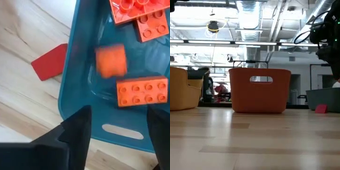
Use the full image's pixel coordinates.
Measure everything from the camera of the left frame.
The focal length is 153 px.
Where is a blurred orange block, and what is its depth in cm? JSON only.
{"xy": [111, 60], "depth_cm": 17.2}
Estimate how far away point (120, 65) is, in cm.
17.4
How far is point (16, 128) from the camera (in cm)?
24.3
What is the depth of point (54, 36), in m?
0.200
